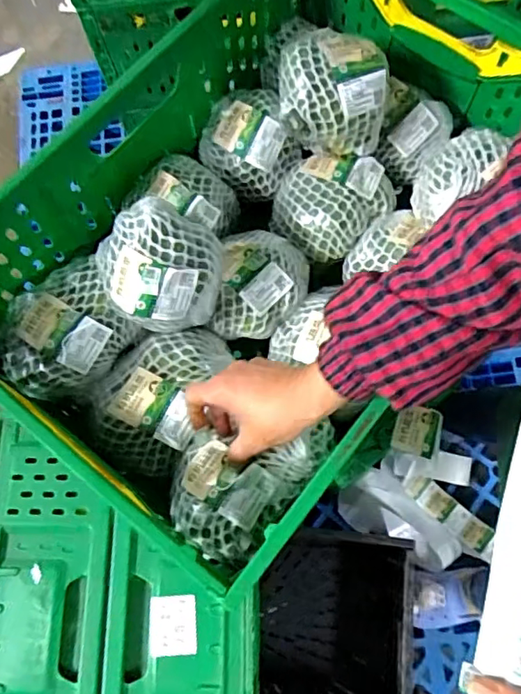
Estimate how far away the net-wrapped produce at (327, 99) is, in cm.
61.5
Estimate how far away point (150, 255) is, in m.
0.51
